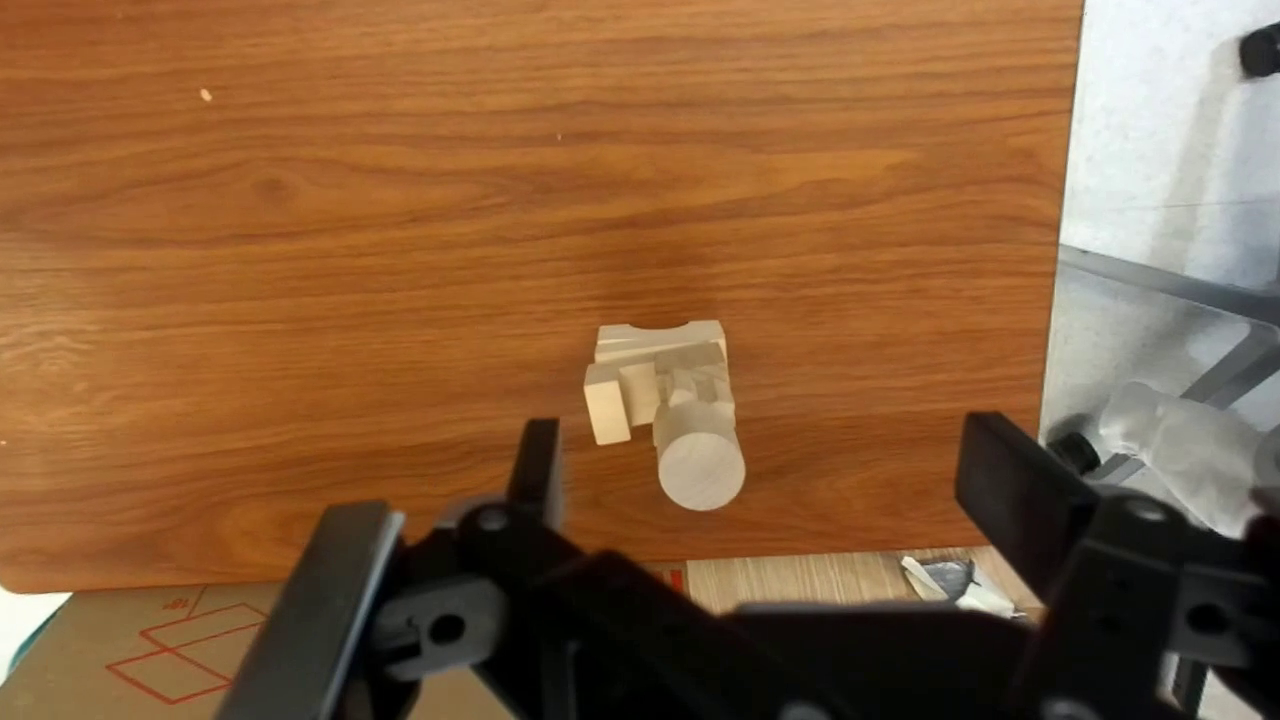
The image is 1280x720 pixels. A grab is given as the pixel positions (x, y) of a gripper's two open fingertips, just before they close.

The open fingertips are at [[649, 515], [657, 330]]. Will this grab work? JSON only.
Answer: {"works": true}

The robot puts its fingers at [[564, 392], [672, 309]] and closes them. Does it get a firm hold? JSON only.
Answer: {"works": false, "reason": "misses"}

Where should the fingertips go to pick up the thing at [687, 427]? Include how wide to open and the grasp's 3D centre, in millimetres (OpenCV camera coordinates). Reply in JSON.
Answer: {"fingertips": [[621, 496], [728, 333]], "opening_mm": 76, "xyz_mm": [12, 21, 274]}

